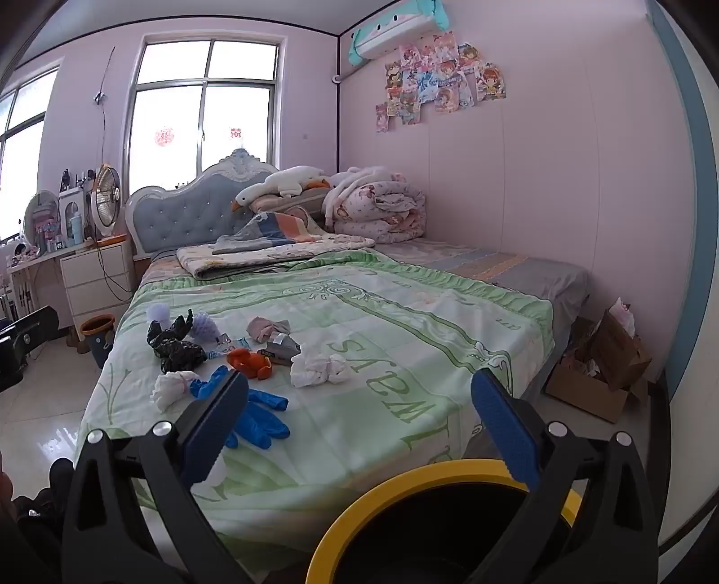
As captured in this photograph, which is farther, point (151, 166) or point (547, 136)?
point (151, 166)

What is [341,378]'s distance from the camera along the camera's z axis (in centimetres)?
36.6

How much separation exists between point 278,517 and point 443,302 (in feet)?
1.92

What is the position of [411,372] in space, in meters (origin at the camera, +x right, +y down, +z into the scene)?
(0.077, 0.123, 0.406)

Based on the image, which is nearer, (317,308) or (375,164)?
(317,308)

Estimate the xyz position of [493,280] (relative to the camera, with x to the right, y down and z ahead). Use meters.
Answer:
(0.475, -0.042, 0.914)

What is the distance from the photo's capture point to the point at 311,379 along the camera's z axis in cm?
35.1

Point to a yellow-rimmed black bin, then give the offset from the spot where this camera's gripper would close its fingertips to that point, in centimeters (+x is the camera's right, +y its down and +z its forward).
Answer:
[450,517], offset (10.3, 22.8, 10.1)

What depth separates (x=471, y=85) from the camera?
1334 mm

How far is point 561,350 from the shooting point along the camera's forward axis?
2.404 feet

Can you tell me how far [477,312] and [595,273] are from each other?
3.495ft

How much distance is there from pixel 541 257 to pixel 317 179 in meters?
1.74

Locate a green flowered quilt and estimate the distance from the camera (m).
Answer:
(405, 324), 0.559 m

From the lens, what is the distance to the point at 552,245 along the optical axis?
1.25m

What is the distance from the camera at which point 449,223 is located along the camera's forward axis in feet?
5.94

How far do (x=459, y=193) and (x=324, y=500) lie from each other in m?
1.84

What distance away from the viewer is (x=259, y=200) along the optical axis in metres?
1.85

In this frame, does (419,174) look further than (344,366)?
Yes

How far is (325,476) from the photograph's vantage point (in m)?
0.23
